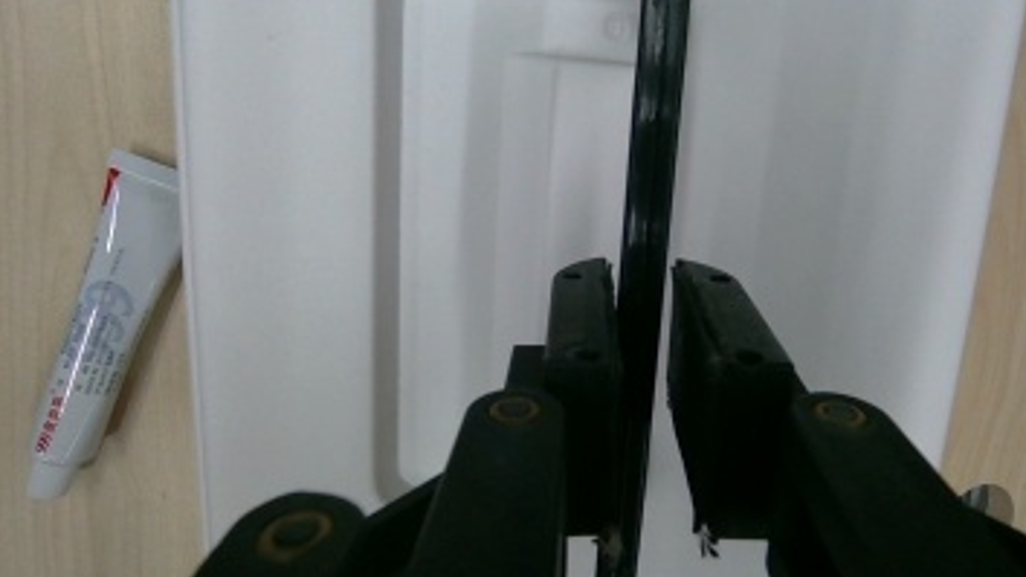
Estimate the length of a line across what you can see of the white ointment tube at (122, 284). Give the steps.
Actual size ≈ 13.1 cm
Edges: (63, 493), (156, 167)
Apparent size = √((156 − 63)² + (493 − 167)²) = 339 px
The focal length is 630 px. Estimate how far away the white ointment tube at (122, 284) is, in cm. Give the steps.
Depth = focal length × actual size / apparent size = 630 × 13.1 / 339 = 24.3 cm
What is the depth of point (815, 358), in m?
0.158
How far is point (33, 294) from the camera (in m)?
0.238
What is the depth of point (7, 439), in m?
0.246
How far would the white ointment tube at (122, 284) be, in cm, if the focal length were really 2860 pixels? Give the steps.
Depth = focal length × actual size / apparent size = 2860 × 13.1 / 339 = 110.5 cm
